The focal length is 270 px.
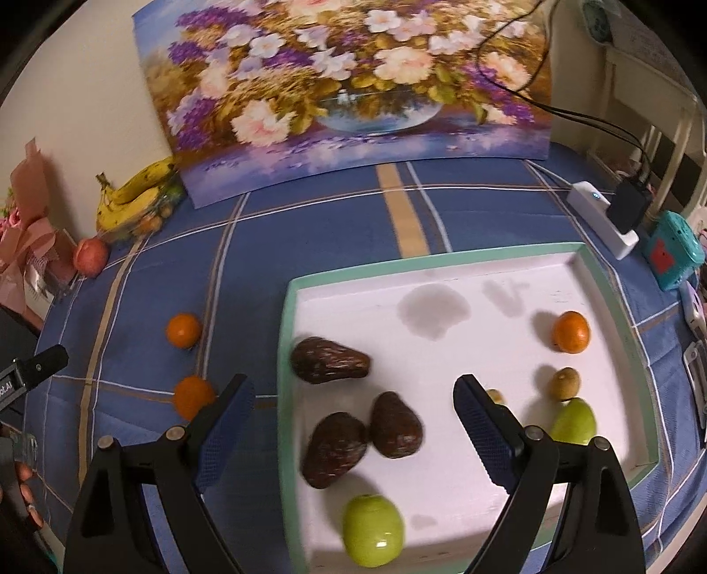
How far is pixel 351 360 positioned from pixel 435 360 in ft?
0.214

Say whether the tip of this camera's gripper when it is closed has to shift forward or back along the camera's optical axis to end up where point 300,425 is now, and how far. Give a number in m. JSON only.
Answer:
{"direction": "forward", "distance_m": 0.053}

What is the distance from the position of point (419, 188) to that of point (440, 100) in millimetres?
141

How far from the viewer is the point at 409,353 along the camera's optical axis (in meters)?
0.202

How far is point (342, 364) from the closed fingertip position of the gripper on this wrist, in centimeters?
5.5

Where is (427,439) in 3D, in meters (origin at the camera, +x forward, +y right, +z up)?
(0.167, 0.052, -0.095)

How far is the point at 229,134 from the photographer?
0.976 feet

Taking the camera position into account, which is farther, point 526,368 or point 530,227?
point 530,227

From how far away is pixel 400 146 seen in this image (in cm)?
32.9

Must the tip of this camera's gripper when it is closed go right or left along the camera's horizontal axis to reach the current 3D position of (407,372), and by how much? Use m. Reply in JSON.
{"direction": "right", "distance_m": 0.040}

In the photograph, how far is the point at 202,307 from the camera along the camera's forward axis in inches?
10.21

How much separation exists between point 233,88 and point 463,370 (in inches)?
16.47

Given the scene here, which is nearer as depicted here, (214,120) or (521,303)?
(521,303)

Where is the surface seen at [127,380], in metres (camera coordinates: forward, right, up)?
(0.226, -0.262, -0.090)

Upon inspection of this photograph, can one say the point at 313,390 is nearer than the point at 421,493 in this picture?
No

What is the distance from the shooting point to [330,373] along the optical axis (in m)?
0.183

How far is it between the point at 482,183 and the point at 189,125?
41.7 cm

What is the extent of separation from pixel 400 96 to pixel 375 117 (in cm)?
4.6

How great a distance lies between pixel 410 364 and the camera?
198mm

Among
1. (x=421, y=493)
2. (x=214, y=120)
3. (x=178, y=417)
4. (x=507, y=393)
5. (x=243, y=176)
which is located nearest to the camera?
(x=421, y=493)

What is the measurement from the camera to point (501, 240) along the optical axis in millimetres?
244

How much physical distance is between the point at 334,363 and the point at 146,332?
0.246 m

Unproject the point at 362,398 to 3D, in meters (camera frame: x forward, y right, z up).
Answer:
(0.190, 0.007, -0.070)

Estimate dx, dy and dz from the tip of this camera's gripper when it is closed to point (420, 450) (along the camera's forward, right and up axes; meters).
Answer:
(0.034, 0.046, -0.065)

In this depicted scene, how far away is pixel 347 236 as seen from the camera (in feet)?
0.900

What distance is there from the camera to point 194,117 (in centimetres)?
26.8

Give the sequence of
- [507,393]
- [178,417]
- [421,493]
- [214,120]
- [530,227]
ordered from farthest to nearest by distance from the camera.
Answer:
[214,120] → [530,227] → [178,417] → [507,393] → [421,493]
